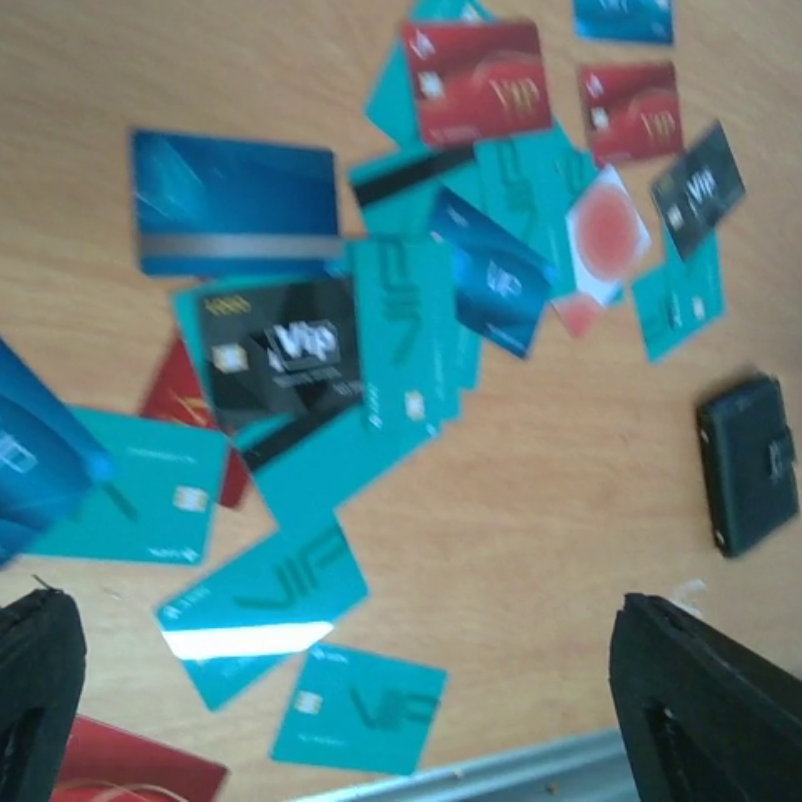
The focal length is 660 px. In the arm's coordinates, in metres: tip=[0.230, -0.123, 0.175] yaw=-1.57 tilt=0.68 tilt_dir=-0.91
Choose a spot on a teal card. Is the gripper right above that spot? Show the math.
Teal card: at (365, 709)
Going straight down, the gripper lands at: (102, 466)
Offset right in the picture ≈ 0.115 m
Offset up in the picture ≈ -0.123 m
Picture right, in the arm's axes = (cos(yaw), sin(yaw)) = (cos(-1.57), sin(-1.57)) = (0.001, -1.000)
Picture up, in the arm's axes = (-sin(yaw), cos(yaw)) = (1.000, 0.001)
Move = offset right × picture right + offset up × picture up = 0.115 × (0.001, -1.000) + (-0.123) × (1.000, 0.001) = (-0.123, -0.115) m
New position = tip + move = (0.230, -0.123) + (-0.123, -0.115) = (0.107, -0.238) m
Length of the move = √((-0.123)² + (-0.115)²) = 0.168 m
Lined up (within 0.02 m)? 0.168 ≥ 0.02, so no
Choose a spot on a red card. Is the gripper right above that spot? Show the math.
Red card: at (478, 84)
Going straight down, the gripper lands at: (102, 466)
Offset right in the picture ≈ 0.172 m
Offset up in the picture ≈ 0.172 m
Picture right, in the arm's axes = (cos(yaw), sin(yaw)) = (cos(-1.57), sin(-1.57)) = (0.001, -1.000)
Picture up, in the arm's axes = (-sin(yaw), cos(yaw)) = (1.000, 0.001)
Move = offset right × picture right + offset up × picture up = 0.172 × (0.001, -1.000) + 0.172 × (1.000, 0.001) = (0.172, -0.172) m
New position = tip + move = (0.230, -0.123) + (0.172, -0.172) = (0.402, -0.295) m
Length of the move = √(0.172² + (-0.172)²) = 0.243 m
Lined up (within 0.02 m)? 0.243 ≥ 0.02, so no
